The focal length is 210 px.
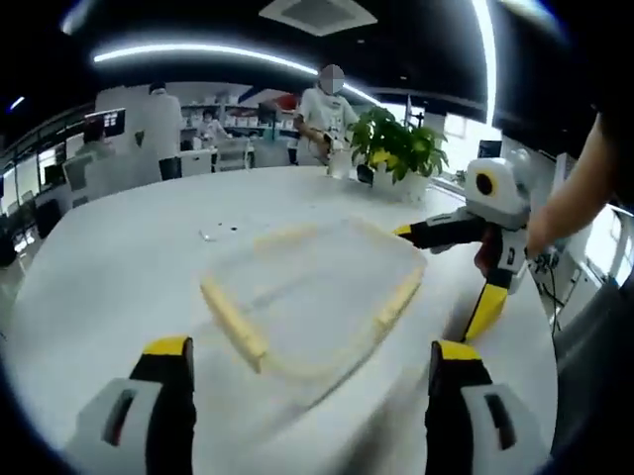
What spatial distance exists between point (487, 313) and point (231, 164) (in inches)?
120.89

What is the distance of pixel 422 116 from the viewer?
1.713m

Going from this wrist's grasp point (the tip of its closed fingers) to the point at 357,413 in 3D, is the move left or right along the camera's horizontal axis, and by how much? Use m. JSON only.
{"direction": "right", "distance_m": 0.033}

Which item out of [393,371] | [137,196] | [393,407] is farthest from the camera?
[137,196]

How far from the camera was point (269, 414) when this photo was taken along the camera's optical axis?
4.20 inches

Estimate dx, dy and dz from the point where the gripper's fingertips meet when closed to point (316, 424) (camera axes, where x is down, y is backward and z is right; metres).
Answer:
(0.071, 0.020, 0.004)

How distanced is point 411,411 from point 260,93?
20.701 ft

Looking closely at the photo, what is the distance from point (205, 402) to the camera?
0.102 metres

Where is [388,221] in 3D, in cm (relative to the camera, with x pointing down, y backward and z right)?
(-5.8, -48.0, 17.8)

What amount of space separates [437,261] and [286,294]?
0.275m

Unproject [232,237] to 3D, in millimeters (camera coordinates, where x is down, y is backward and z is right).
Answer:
(-14, -318, -132)

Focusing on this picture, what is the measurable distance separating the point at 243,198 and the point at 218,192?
101mm

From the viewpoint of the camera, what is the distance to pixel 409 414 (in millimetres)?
108

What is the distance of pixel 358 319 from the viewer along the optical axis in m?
0.200

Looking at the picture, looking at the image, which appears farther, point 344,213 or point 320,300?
point 344,213

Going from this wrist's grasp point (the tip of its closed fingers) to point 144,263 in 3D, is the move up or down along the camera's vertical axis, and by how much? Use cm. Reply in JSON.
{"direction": "up", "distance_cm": 2.5}

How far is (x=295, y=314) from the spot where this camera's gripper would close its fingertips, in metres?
0.077

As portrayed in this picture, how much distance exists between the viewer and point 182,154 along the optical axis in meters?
2.240

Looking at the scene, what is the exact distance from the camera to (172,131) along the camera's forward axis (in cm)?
175.1

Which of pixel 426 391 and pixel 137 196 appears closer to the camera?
pixel 426 391

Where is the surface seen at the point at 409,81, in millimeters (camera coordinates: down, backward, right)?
(-4287, -3791, 2485)

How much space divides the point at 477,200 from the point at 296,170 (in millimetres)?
893

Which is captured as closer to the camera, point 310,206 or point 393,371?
point 393,371

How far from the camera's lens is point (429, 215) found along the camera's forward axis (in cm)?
60.2

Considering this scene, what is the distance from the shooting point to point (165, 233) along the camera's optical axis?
30.3cm

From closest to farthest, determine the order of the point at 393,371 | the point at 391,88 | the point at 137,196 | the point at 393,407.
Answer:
the point at 393,407, the point at 393,371, the point at 137,196, the point at 391,88

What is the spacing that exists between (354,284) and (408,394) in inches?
5.85
